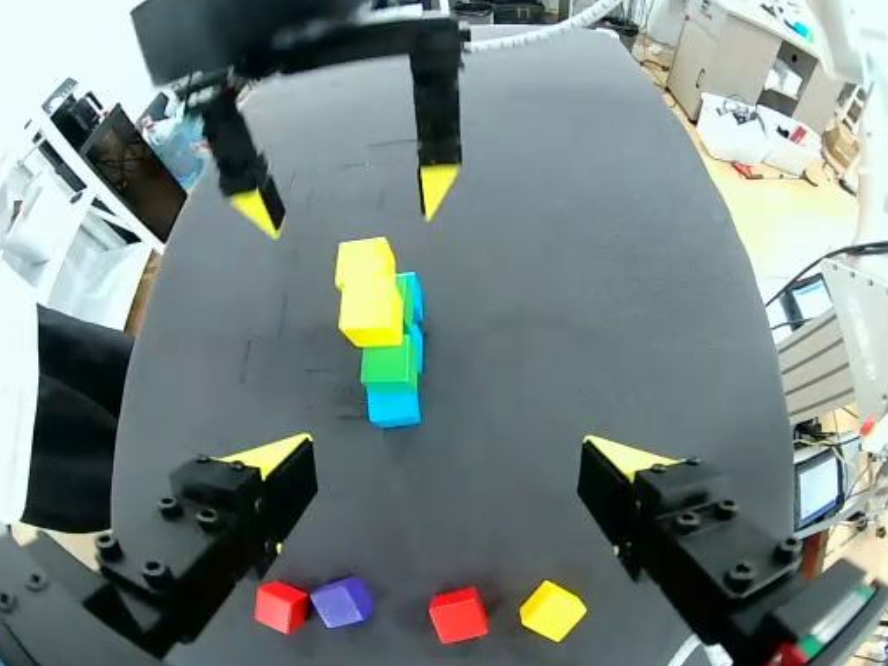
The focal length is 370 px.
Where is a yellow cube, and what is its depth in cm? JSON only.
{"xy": [365, 257], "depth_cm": 21.9}
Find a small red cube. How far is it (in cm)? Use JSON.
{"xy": [457, 614], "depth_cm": 17.1}
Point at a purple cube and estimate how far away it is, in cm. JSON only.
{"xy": [346, 604], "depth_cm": 17.6}
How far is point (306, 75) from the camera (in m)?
0.519
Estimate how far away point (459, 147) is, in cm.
16.0
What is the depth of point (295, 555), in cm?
21.7
